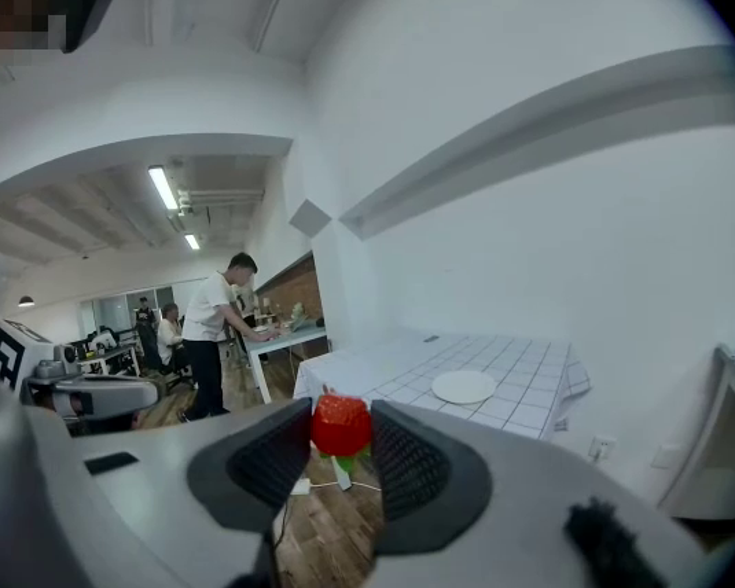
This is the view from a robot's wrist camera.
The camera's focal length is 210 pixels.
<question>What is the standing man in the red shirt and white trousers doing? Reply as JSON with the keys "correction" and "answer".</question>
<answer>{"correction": "The standing man is wearing a white shirt and dark trousers, not a red shirt and white trousers.", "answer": "He is leaning over a table with his arms reaching toward it."}</answer>
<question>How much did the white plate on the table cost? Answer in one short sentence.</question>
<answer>I can't tell the plate's price from the photo.</answer>
<question>Could you estimate how far the spot at (297, 125) is from the camera? Report lengths in meters.</question>
<answer>1.20 m</answer>
<question>What depth would a depth sensor at the camera report for the spot at (415, 296)? Report lengths in meters.</question>
<answer>1.06 m</answer>
<question>Work out whether the spot at (331, 228) or the red strawberry at (342, 423) is the more distant one.</question>
<answer>the spot at (331, 228)</answer>
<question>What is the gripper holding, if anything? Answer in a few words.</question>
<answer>A red strawberry</answer>
